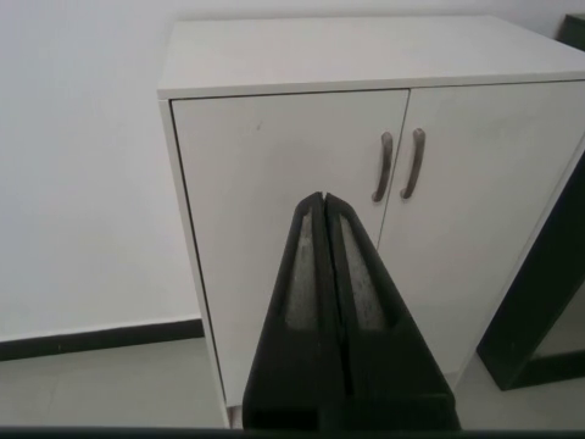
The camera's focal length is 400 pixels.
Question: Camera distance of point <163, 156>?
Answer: 0.553 metres.

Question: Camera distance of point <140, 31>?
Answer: 0.456 metres.

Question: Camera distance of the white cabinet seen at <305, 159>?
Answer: 0.339 metres.

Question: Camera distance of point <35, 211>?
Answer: 0.572 metres.

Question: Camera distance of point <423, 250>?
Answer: 0.446 metres.

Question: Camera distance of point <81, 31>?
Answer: 0.446 metres.

